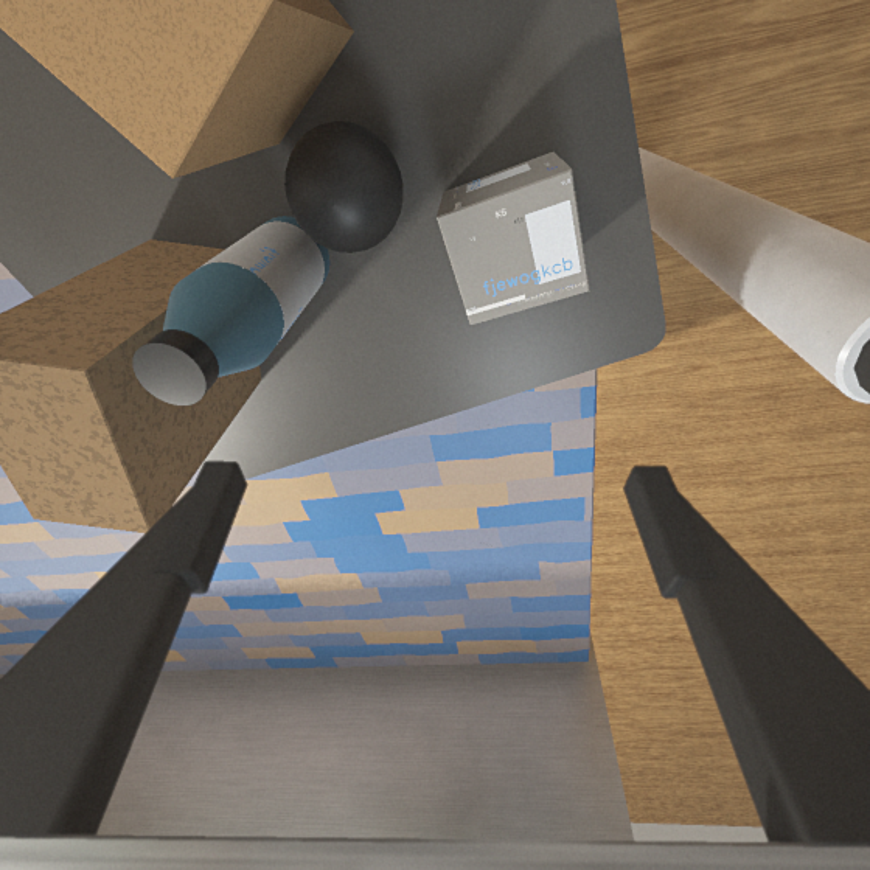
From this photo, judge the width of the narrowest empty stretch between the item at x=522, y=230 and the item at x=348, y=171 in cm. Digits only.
2.2
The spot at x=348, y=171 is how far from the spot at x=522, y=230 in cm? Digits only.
9.4
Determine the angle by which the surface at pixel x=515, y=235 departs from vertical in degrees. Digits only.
90
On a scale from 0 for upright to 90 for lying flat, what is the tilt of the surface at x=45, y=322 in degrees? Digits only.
0
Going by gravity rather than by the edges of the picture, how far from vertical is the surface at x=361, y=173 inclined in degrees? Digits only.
52
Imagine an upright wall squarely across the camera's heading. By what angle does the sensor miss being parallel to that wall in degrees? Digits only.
52
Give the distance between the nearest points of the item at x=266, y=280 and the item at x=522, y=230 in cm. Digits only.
8.7
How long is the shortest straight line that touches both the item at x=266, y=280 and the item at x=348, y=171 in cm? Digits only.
1.0
